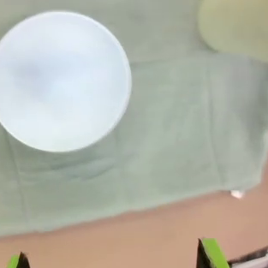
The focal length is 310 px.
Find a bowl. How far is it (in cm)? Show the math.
Pixel: (59, 82)
Opposite edges: (59, 11), (59, 152)
Size in pixels = 152 - 11 = 141 px
Actual size: about 12.2 cm
Depth = focal length * actual size / size in pixels = 310 * 12.2 / 141 = 26.8 cm
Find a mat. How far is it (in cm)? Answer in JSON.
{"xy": [75, 179], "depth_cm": 31.9}
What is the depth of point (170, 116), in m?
0.327
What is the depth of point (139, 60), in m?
0.296
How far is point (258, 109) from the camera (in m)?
0.334
